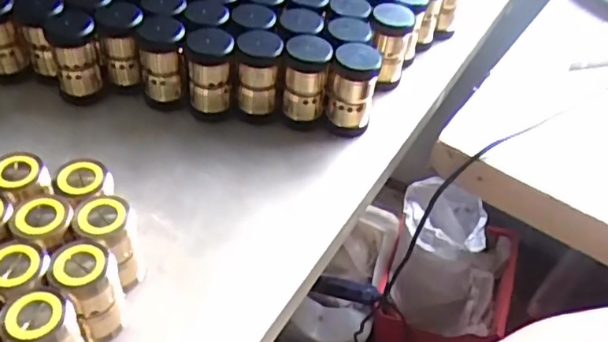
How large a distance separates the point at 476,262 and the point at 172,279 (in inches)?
33.22

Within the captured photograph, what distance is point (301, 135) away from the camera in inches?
22.99

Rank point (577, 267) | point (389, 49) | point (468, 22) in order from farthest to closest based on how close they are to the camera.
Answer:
1. point (577, 267)
2. point (468, 22)
3. point (389, 49)

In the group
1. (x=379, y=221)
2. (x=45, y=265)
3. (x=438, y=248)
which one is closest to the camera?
(x=45, y=265)

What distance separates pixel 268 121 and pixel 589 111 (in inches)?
14.16

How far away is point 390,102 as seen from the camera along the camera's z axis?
65.1cm

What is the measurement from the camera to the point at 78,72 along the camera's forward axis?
566 millimetres

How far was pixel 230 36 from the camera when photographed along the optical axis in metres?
0.544

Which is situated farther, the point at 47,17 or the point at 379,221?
the point at 379,221

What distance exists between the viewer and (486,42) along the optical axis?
720 millimetres

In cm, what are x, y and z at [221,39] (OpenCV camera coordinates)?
(-7.6, -12.1, 54.5)

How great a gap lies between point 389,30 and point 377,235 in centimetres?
74.8

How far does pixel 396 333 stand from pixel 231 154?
687 mm

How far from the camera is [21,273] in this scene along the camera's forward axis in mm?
377

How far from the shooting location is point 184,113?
1.914ft

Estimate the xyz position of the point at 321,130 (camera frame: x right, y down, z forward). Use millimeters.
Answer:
(18, -40, 587)

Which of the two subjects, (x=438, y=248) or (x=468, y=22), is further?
(x=438, y=248)

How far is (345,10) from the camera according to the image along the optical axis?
0.574 metres

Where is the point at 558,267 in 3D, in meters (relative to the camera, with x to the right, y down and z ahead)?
(0.405, 0.153, 0.940)

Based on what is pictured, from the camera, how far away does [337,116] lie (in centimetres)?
57.2

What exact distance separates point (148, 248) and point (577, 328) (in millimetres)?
325

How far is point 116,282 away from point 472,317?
0.909 metres

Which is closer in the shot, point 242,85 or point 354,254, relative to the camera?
point 242,85
